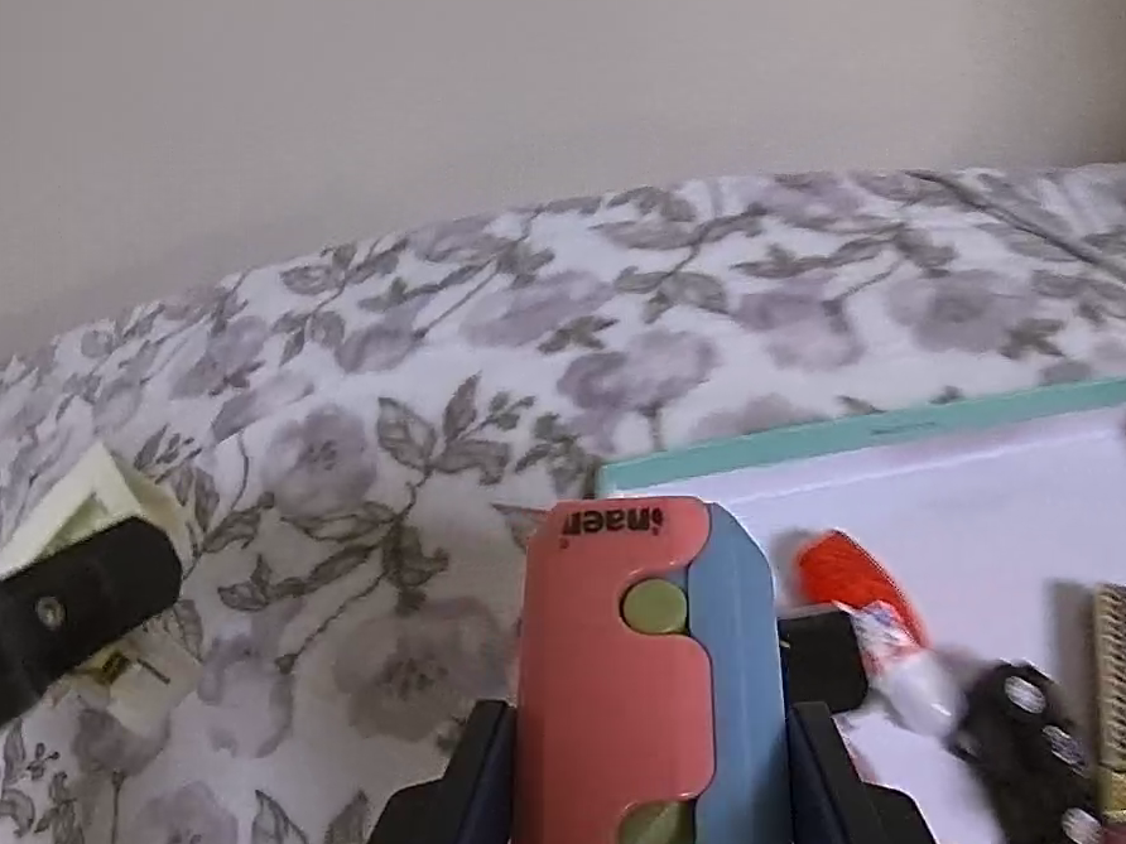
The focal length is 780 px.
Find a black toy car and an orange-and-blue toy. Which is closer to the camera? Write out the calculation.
Black toy car: pixel (1023, 746), depth ≈ 19.7 cm
Orange-and-blue toy: pixel (651, 723), depth ≈ 10.7 cm
Compare the depths: 10.7 < 19.7
Answer: orange-and-blue toy
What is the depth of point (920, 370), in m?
0.320
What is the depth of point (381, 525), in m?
0.323
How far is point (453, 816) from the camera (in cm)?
8.7
